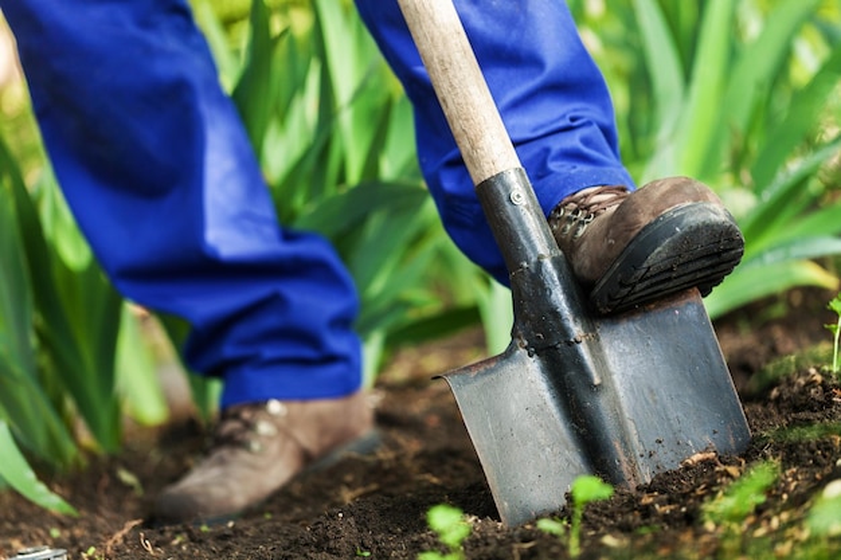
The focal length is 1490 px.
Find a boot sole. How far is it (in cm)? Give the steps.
Pixel: (672, 258)
Edges: (591, 301), (735, 224)
Size in pixels = √((735 − 591)² + (301 − 224)²) = 163 px
Physical size ≈ 12.4 cm
Distance = focal length × physical size / size in pixels = 1490 × 12.4 / 163 = 113.3 cm
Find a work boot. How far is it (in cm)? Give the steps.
Pixel: (265, 454)
Edges: (155, 513), (367, 403)
Size in pixels = √((367 − 155)² + (513 − 403)²) = 239 px
Physical size ≈ 24.7 cm
Distance = focal length × physical size / size in pixels = 1490 × 24.7 / 239 = 154.0 cm
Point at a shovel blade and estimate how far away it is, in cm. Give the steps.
Pixel: (599, 406)
Edges: (473, 443), (726, 368)
Size in pixels = √((726 − 473)² + (443 − 368)²) = 264 px
Physical size ≈ 20.9 cm
Distance = focal length × physical size / size in pixels = 1490 × 20.9 / 264 = 118.0 cm
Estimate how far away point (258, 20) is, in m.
1.545
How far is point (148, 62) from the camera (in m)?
1.509
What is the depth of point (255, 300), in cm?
157.0
